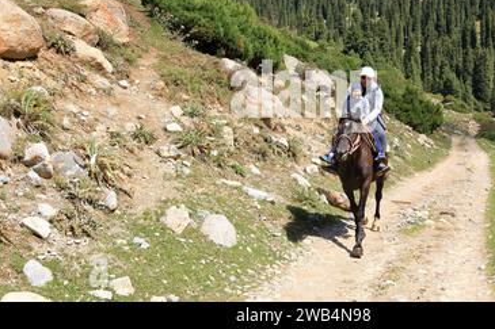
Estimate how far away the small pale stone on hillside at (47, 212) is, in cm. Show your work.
Edge pixels: (37, 206), (56, 216)
True size ≈ 36.5 cm
Apparent size = √((56 − 37)² + (216 − 206)²) = 21 px
Focal length ≈ 510 px
Distance from the camera = focal length × true size ÷ apparent size = 510 × 36.5 ÷ 21 = 886.4 cm
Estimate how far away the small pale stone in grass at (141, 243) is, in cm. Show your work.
Edge pixels: (133, 238), (149, 247)
True size ≈ 32.4 cm
Apparent size = √((149 − 133)² + (247 − 238)²) = 18 px
Distance from the camera = focal length × true size ÷ apparent size = 510 × 32.4 ÷ 18 = 918.0 cm
